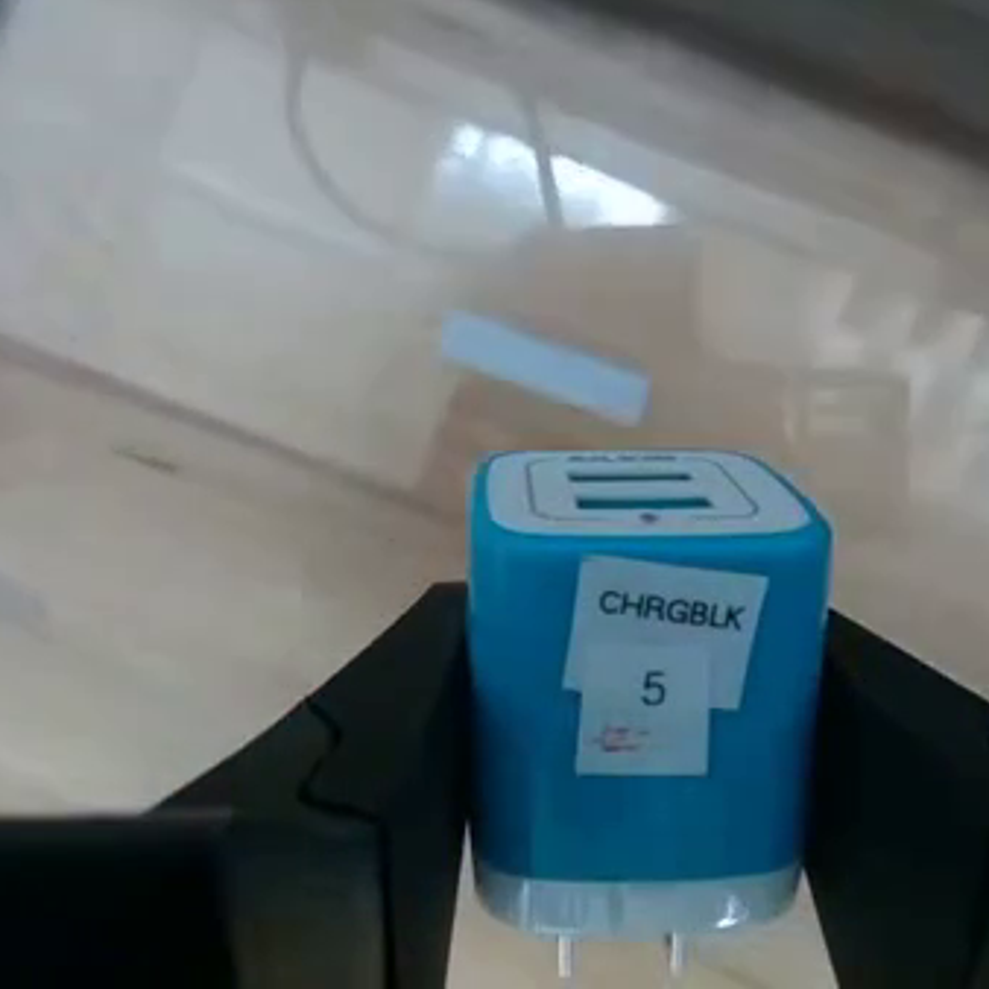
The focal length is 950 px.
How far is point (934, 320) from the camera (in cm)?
16.8
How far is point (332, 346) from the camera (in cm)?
17.8
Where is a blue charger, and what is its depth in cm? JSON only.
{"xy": [648, 551], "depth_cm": 7.8}
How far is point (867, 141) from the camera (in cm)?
16.4
